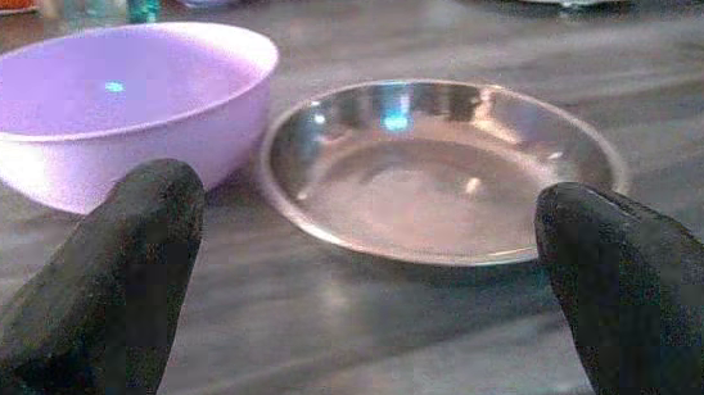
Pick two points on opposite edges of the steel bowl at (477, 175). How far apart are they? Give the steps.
Real size ≈ 15.1 cm
Opposite edges: (261, 158), (626, 188)
Apparent size = √((626 - 261)² + (188 - 158)²) = 366 px
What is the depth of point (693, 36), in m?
0.454
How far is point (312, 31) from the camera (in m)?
0.499
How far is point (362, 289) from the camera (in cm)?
20.2
